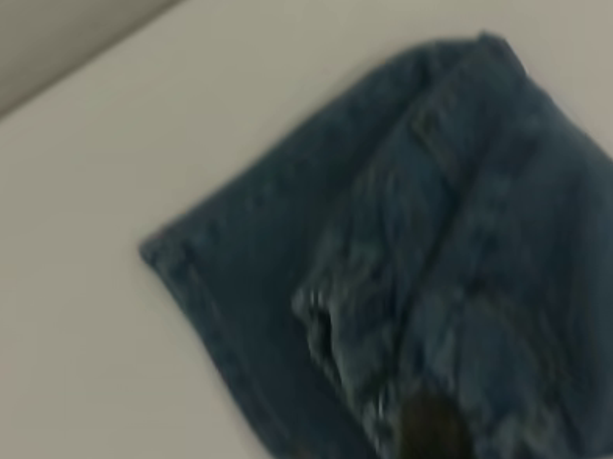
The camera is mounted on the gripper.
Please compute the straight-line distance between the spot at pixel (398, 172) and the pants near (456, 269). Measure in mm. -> around 67 mm
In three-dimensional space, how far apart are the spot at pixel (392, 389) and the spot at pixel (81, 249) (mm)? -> around 236 mm
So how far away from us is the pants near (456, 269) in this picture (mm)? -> around 565 mm
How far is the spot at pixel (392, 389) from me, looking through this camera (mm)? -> around 508 mm
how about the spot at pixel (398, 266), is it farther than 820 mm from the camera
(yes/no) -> no
